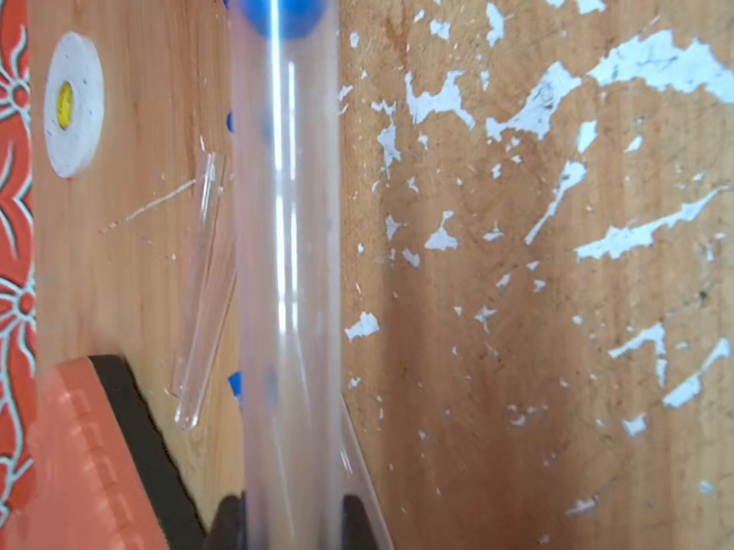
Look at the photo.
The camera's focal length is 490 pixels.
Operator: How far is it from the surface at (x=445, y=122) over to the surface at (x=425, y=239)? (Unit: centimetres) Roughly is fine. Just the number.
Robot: 4
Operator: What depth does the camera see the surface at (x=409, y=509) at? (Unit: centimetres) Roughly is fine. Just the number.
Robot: 21
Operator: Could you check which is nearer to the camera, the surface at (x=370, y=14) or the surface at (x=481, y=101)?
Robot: surface at (x=481, y=101)
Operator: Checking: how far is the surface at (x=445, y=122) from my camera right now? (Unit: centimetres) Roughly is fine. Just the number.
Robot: 19
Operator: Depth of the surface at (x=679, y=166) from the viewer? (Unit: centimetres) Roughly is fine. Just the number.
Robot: 15
